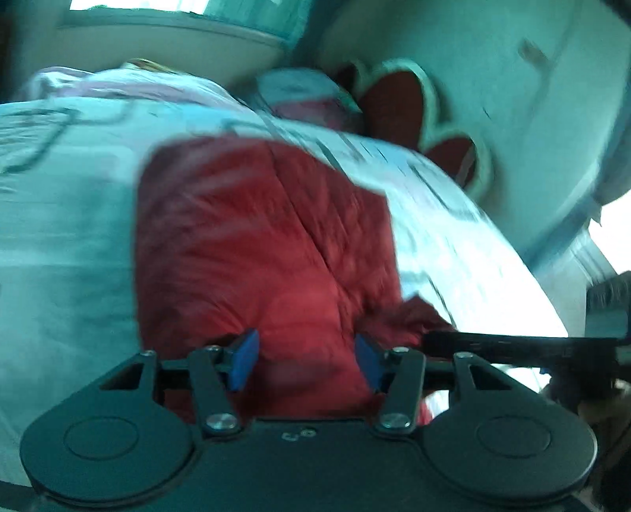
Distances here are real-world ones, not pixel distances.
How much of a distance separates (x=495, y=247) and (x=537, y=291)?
182 millimetres

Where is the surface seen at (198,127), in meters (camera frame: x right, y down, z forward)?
(-0.214, -0.275, 0.483)

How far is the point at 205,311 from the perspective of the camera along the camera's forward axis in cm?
15.0

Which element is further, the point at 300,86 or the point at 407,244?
the point at 300,86

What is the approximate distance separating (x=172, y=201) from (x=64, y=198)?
0.650 feet

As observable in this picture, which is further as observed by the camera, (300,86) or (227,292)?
(300,86)

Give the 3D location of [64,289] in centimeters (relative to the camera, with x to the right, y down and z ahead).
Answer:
(-21.7, 1.5, 19.1)

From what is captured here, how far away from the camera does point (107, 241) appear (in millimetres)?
244

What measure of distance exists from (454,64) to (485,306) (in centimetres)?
131.1

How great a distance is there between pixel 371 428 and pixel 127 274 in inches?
9.89

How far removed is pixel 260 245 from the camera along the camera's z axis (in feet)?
0.631

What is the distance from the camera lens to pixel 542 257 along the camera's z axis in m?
0.723

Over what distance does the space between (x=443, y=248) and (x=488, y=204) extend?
747mm

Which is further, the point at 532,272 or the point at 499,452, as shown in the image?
the point at 532,272

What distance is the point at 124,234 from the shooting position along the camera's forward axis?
0.258 meters

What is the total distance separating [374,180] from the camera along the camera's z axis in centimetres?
61.7

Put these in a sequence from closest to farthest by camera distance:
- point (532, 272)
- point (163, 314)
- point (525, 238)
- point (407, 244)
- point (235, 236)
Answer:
point (163, 314) < point (235, 236) < point (407, 244) < point (532, 272) < point (525, 238)

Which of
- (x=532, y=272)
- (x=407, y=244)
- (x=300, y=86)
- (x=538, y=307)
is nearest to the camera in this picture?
(x=407, y=244)

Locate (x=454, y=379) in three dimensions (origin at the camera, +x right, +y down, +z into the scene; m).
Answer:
(0.047, 0.035, 0.084)

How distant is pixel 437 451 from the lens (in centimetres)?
4.9

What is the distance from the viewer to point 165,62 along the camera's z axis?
1.272 metres

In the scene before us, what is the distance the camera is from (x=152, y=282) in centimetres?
17.2

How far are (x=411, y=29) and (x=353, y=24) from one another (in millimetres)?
467
